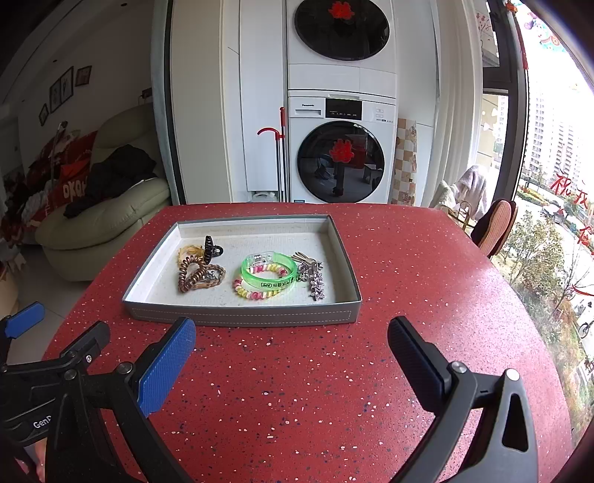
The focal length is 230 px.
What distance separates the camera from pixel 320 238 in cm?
39.3

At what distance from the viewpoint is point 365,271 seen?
0.323m

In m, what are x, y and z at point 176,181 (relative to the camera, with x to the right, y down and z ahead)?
(-0.586, -0.372, 1.032)

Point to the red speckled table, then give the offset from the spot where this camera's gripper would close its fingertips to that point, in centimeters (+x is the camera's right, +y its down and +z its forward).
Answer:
[334,372], offset (4.2, 7.9, 7.0)

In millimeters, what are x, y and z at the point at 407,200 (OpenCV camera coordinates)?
(740, -336, 1289)

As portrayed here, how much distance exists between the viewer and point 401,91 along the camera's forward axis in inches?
39.65

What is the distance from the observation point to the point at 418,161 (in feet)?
4.060

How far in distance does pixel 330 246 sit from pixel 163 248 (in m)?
0.281

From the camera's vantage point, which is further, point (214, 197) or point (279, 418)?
point (214, 197)

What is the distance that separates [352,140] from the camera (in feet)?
3.592

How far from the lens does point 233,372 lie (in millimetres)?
199

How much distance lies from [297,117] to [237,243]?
0.967 m

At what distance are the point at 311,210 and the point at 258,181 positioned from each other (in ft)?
3.022

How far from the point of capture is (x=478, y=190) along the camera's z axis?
62.8 cm

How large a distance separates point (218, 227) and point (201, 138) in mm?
736

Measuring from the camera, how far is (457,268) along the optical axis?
0.317 m

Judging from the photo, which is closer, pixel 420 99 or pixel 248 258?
pixel 248 258

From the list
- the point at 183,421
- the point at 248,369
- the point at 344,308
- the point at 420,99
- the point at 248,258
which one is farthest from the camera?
the point at 420,99
